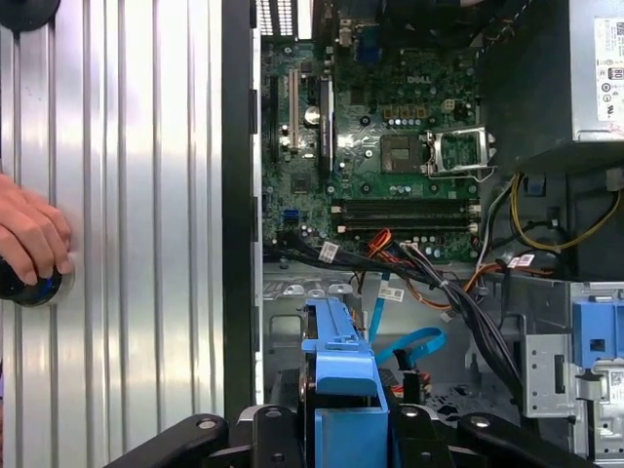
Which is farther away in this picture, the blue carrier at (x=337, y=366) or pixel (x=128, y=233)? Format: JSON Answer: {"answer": "pixel (x=128, y=233)"}
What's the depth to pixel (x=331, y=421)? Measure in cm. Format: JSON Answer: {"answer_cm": 10.9}
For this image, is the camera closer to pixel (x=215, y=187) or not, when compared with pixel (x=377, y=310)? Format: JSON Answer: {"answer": false}
